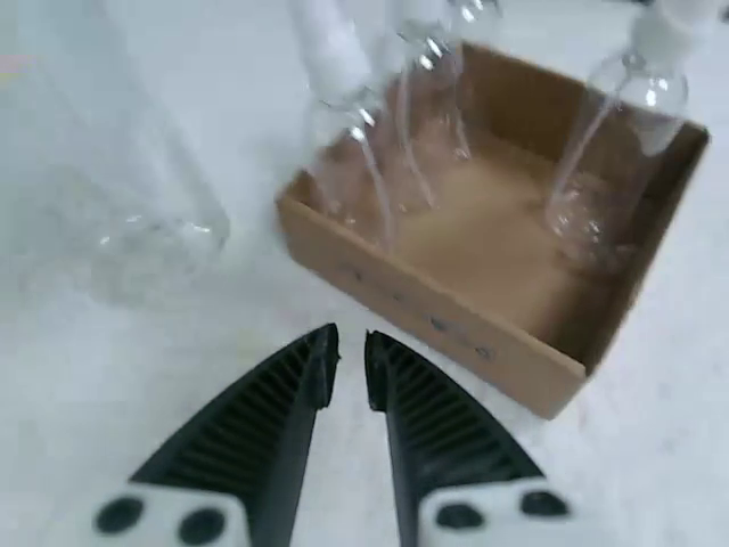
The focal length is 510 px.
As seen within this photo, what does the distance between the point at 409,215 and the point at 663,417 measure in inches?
6.46

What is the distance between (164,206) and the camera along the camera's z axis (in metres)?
0.32

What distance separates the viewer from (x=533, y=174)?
0.32 meters

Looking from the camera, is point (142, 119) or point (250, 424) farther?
point (142, 119)

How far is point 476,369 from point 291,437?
6.19 inches

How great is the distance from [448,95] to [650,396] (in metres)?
0.19

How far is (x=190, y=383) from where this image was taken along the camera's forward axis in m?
0.25

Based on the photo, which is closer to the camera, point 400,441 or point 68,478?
point 400,441

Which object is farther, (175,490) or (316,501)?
(316,501)

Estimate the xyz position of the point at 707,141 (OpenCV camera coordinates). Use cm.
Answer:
(16.5, -6.5, 25.5)

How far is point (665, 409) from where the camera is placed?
9.45 inches

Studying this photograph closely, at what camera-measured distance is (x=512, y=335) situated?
0.20 meters

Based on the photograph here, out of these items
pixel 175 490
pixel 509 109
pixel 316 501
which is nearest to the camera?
pixel 175 490

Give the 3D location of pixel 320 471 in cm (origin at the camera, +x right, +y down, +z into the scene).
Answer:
(-2.4, 8.7, 22.7)

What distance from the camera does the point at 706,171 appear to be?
0.32 m

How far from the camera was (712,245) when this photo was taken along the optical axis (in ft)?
0.96

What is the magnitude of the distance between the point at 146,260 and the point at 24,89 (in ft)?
0.71

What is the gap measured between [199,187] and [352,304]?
5.20 inches

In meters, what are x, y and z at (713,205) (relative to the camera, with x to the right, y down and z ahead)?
(0.201, -0.041, 0.307)

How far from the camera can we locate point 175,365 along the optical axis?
0.26 metres

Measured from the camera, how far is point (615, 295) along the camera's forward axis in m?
0.26

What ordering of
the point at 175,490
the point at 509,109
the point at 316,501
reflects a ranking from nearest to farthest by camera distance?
the point at 175,490 < the point at 316,501 < the point at 509,109

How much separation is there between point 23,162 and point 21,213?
0.160 ft
